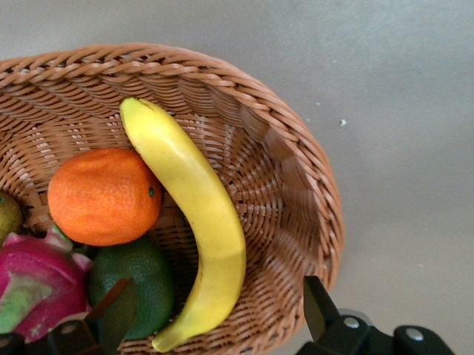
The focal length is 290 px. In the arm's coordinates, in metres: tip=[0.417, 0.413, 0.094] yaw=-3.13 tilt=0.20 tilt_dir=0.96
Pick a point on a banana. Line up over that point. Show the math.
Banana: at (194, 215)
Where the gripper would land: (230, 244)
Gap right in the image ≈ -0.026 m
Gap up in the image ≈ 0.021 m
Image right, in the arm's axes = (cos(yaw), sin(yaw)) = (cos(-3.13), sin(-3.13)) = (-1.000, -0.012)
Image up, in the arm's axes = (-sin(yaw), cos(yaw)) = (0.012, -1.000)
Move = gap right * image right + gap up * image up = -0.026 * (-1.000, -0.012) + 0.021 * (0.012, -1.000) = (0.026, -0.021) m
Target = tip + move = (0.417, 0.413) + (0.026, -0.021) = (0.443, 0.392) m
Length of the move = sqrt(0.026^2 + (-0.021)^2) = 0.033 m
Lined up already (within 0.02 m)? 0.033 >= 0.02, so no
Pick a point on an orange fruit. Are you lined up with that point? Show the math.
Orange fruit: at (104, 195)
Where the gripper would land: (230, 244)
Gap right in the image ≈ -0.079 m
Gap up in the image ≈ 0.042 m
Image right, in the arm's axes = (cos(yaw), sin(yaw)) = (cos(-3.13), sin(-3.13)) = (-1.000, -0.012)
Image up, in the arm's axes = (-sin(yaw), cos(yaw)) = (0.012, -1.000)
Move = gap right * image right + gap up * image up = -0.079 * (-1.000, -0.012) + 0.042 * (0.012, -1.000) = (0.080, -0.041) m
Target = tip + move = (0.417, 0.413) + (0.080, -0.041) = (0.497, 0.372) m
Length of the move = sqrt(0.080^2 + (-0.041)^2) = 0.090 m
Lined up (within 0.02 m)? 0.090 >= 0.02, so no
